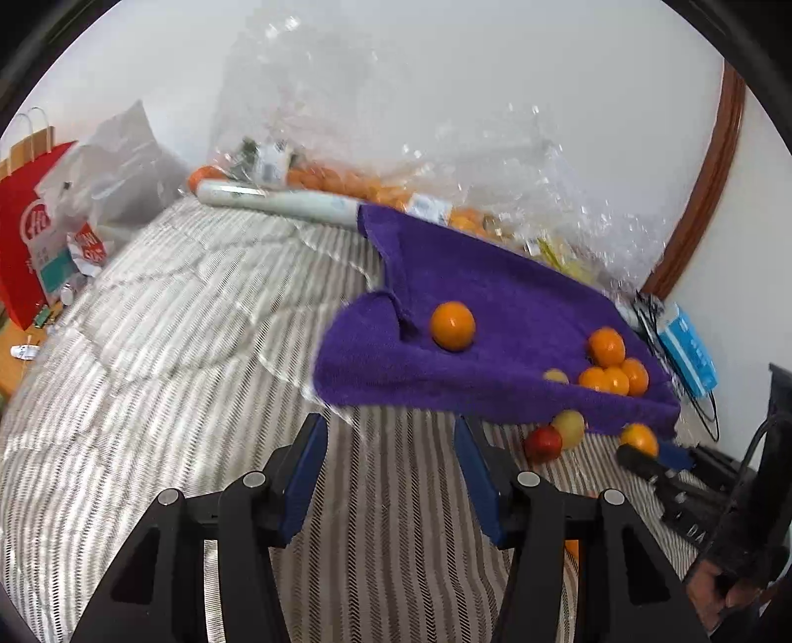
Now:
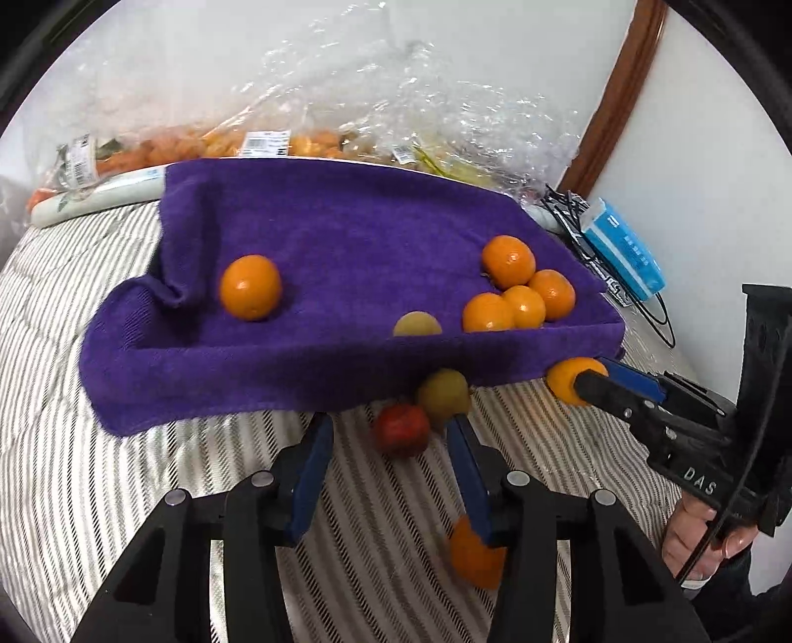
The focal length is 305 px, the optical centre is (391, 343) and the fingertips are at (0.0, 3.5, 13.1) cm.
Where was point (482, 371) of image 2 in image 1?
[589, 419]
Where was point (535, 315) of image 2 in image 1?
[622, 389]
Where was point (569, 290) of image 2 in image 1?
[645, 376]
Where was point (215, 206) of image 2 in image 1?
[404, 253]
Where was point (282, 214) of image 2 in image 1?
[451, 276]
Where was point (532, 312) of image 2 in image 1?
[620, 387]
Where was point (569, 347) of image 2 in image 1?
[641, 416]
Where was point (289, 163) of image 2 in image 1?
[458, 236]
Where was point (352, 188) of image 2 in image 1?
[498, 269]
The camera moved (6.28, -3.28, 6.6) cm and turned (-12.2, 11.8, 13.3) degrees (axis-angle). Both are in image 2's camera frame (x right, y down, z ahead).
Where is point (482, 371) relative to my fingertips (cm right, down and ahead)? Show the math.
In image 1: (589, 419)
Lens distortion: too large to triangulate
Depth: about 15.8 cm
Right of the camera: about 4.9 cm
Down from the camera: about 1.5 cm
From the fingertips = (right, down, depth) - fingertips = (4.9, 1.5, 15.8) - (0.0, 3.5, 13.1) = (4.9, -2.0, 2.7) cm
Is that point where the fingertips would close? no
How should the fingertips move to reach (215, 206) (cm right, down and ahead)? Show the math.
In image 1: (404, 253)
Lens distortion: too large to triangulate
Depth: about 18.4 cm
Right of the camera: about -13.2 cm
Down from the camera: about -10.3 cm
From the fingertips = (right, down, depth) - fingertips = (-13.2, -10.3, 18.4) - (0.0, 3.5, 13.1) = (-13.2, -13.8, 5.3) cm
Is that point where the fingertips would close? no
